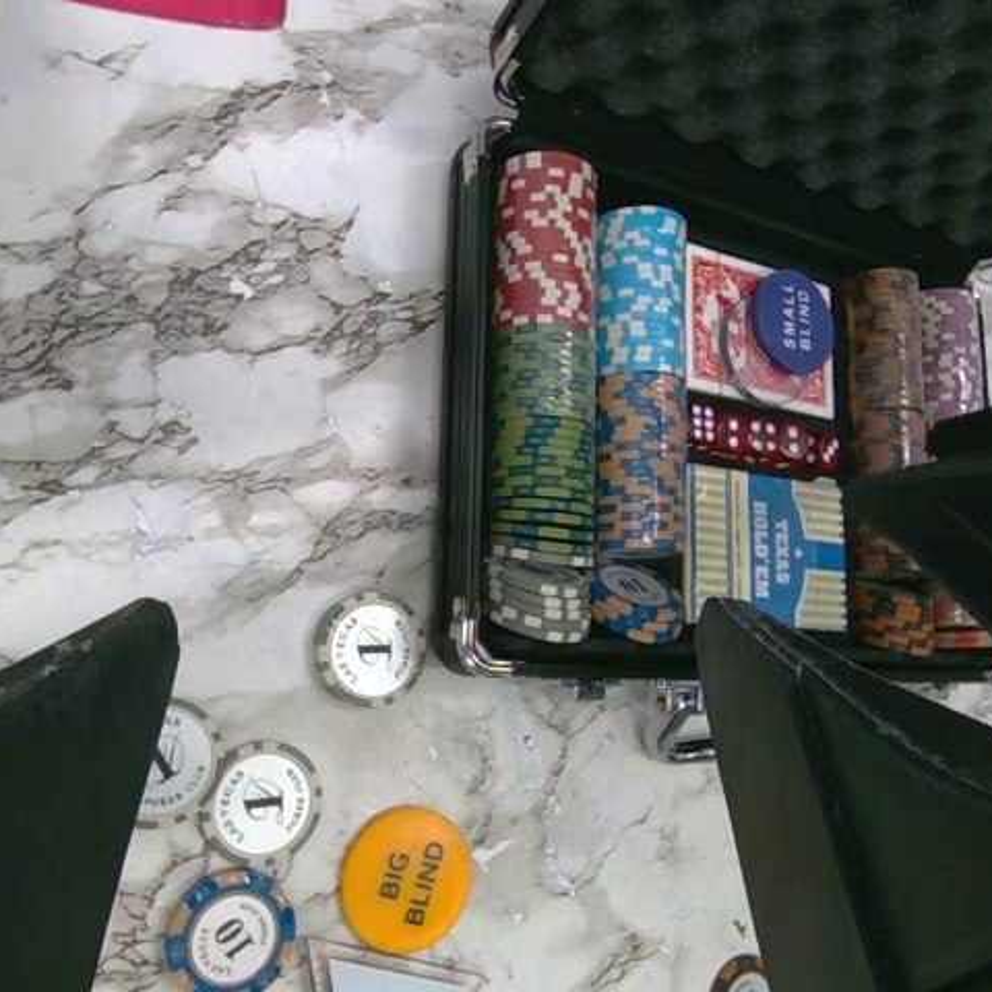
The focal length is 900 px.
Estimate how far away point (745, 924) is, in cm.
38.3
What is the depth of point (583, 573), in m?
0.324
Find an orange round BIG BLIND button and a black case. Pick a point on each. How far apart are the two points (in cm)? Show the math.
Orange round BIG BLIND button: pixel (406, 869), depth ≈ 31.1 cm
Black case: pixel (860, 135), depth ≈ 37.6 cm
Offset across the image ≈ 33.9 cm
Depth offset = 37.6 − 31.1 = 6.5 cm
Distance = √(offset across the image² + depth offset²) = √(33.9² + 6.5²) = 34.5 cm
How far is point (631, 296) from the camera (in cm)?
34.2
